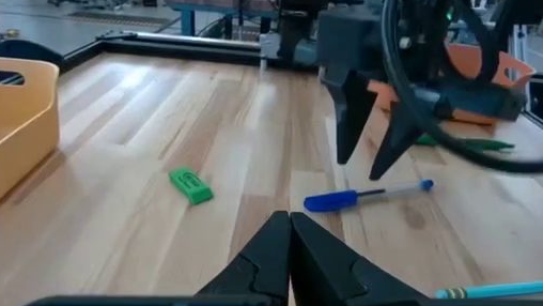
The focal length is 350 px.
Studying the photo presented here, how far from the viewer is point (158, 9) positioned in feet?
16.509

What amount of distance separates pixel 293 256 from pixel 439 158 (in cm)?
36.5

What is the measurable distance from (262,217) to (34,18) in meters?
4.992

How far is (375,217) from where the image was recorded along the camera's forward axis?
29.6 centimetres

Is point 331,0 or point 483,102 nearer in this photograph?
point 483,102

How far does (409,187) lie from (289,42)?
1.285ft

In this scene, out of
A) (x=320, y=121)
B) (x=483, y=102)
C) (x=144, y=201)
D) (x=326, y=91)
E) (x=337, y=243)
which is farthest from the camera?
(x=326, y=91)

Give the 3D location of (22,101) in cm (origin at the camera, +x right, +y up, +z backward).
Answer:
(-25.5, 5.3, -34.9)

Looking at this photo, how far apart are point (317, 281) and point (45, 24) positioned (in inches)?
188.85

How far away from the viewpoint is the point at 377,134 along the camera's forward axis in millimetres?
439

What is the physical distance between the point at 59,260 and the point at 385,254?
9.12 inches

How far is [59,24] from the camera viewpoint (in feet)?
12.847

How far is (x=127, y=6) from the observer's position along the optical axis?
5.048m

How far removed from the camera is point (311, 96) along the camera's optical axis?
0.534 m

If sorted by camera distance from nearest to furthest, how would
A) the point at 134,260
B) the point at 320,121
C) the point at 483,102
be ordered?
the point at 134,260
the point at 483,102
the point at 320,121

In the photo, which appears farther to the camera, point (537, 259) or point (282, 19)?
point (282, 19)

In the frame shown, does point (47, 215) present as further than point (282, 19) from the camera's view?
No

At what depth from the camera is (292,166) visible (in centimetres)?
35.8

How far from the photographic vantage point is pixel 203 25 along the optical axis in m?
1.873

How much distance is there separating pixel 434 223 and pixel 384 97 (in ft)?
0.807

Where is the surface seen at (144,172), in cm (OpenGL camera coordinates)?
(-12.0, -1.9, -32.4)

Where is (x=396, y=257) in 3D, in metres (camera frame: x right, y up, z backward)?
(0.093, -0.078, -0.257)

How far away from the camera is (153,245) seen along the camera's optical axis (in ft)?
0.807
